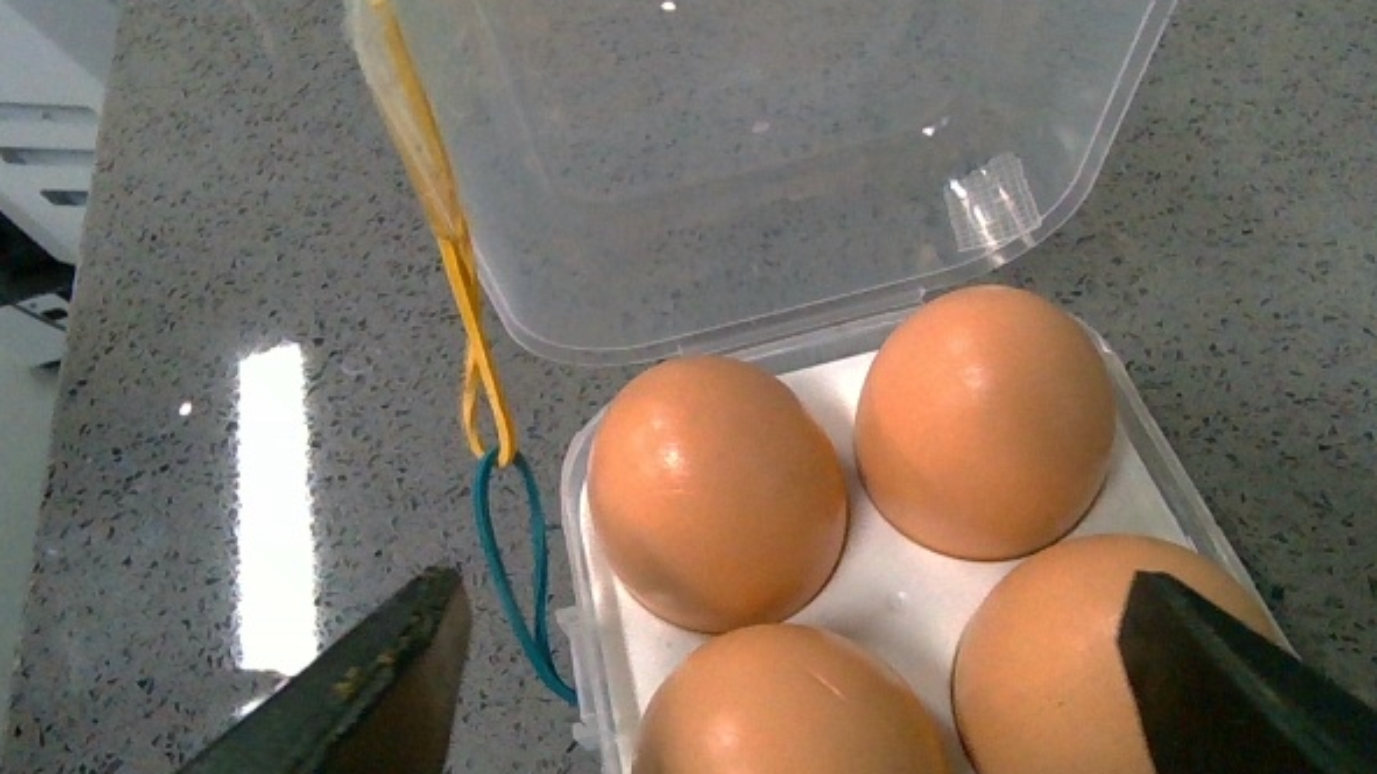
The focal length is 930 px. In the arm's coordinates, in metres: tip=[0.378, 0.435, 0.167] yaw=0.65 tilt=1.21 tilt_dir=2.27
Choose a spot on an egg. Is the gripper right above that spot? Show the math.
Egg: pixel (791, 772)
Going straight down, the gripper lands at: (784, 684)
Offset right in the picture ≈ 0.000 m
Offset up in the picture ≈ -0.011 m
Picture right, in the arm's axes = (cos(yaw), sin(yaw)) = (cos(0.65), sin(0.65)) = (0.796, 0.605)
Picture up, in the arm's axes = (-sin(yaw), cos(yaw)) = (-0.605, 0.796)
Move = offset right × picture right + offset up × picture up = 0.000 × (0.796, 0.605) + (-0.011) × (-0.605, 0.796) = (0.007, -0.009) m
New position = tip + move = (0.378, 0.435) + (0.007, -0.009) = (0.385, 0.426) m
Distance to move = √(0.007² + (-0.009)²) = 0.011 m
Lined up (within 0.02 m)? 0.011 < 0.02, so yes
